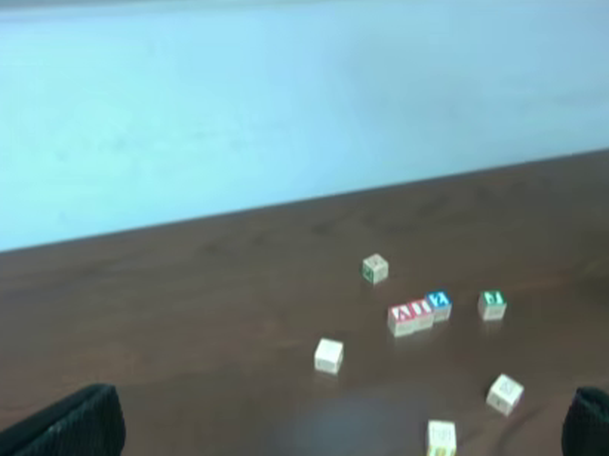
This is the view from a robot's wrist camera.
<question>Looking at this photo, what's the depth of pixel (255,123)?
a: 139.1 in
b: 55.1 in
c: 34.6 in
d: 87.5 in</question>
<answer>c</answer>
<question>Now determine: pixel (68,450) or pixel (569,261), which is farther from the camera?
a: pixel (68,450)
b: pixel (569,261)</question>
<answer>b</answer>
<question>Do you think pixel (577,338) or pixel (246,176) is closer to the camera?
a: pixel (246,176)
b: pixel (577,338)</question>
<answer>b</answer>
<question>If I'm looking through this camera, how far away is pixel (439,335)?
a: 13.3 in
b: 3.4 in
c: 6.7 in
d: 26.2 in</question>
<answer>d</answer>
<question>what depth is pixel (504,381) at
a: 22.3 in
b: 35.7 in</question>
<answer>a</answer>
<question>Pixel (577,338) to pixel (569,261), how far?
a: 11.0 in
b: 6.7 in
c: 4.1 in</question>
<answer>b</answer>
